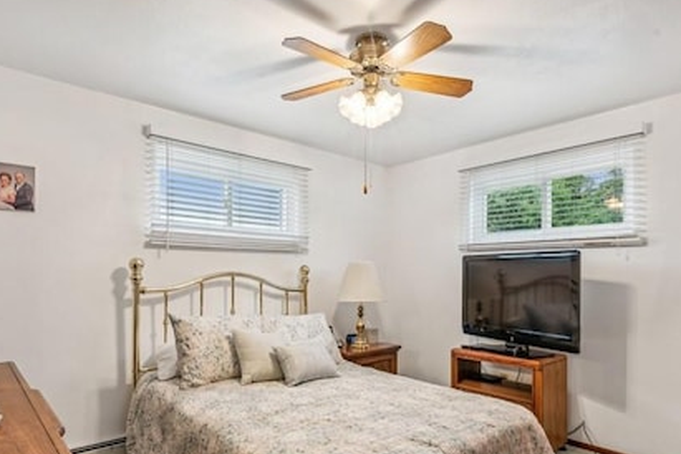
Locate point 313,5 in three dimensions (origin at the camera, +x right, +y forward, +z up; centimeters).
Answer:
(-11, 202, 91)

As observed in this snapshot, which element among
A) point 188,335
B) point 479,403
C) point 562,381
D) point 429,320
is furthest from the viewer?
point 429,320

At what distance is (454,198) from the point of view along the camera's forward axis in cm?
414

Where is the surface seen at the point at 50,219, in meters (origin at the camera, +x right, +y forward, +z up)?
(-1.73, 2.72, 0.03)

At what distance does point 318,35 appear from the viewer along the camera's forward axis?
7.43ft

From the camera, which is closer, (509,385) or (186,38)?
(186,38)

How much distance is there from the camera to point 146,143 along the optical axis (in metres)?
3.17

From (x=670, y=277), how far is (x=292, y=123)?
2.76 m

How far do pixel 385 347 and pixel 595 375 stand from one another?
1.57 meters

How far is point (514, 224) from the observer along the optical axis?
3.75 m

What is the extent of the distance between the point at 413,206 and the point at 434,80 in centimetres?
233

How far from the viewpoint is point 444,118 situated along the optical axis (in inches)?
134

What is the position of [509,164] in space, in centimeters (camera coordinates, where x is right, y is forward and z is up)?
(137, 379, 48)

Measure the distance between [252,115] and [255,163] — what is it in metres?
0.48

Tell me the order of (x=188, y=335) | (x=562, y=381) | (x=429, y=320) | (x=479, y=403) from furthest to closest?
(x=429, y=320)
(x=562, y=381)
(x=188, y=335)
(x=479, y=403)

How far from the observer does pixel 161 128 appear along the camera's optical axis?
127 inches

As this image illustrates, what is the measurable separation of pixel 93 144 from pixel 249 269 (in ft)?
4.45

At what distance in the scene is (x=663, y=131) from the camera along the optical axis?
3.03 m

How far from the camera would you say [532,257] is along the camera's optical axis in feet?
10.7

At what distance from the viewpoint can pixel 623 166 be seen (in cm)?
320

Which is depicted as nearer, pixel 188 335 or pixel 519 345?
pixel 188 335

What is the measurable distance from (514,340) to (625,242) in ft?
3.24
